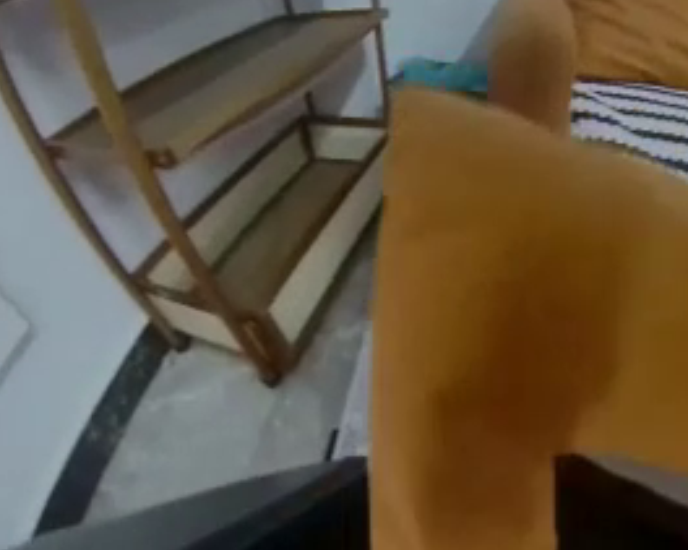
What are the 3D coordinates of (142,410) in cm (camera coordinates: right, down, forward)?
(-40.4, 26.0, 76.0)

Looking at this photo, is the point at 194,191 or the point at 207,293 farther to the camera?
the point at 194,191

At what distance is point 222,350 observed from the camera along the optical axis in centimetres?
80.6

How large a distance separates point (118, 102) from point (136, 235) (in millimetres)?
401

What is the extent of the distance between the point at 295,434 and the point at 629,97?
80.4 centimetres

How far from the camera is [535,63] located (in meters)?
0.330

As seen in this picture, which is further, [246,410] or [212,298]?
[246,410]

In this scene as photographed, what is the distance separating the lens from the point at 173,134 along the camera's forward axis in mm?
441

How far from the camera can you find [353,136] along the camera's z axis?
1.056 metres

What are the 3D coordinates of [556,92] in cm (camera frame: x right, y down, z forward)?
(21.2, -19.5, 34.4)

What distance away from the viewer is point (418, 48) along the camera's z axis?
951mm

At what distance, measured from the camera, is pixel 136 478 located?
677 millimetres

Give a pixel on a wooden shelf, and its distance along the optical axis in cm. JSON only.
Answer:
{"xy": [194, 110], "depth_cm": 51.3}

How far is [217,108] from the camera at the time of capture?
494 mm

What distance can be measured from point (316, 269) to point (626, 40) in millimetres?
711

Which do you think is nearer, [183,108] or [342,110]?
[183,108]

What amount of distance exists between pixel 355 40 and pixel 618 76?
0.495 m

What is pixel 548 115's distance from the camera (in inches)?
14.31
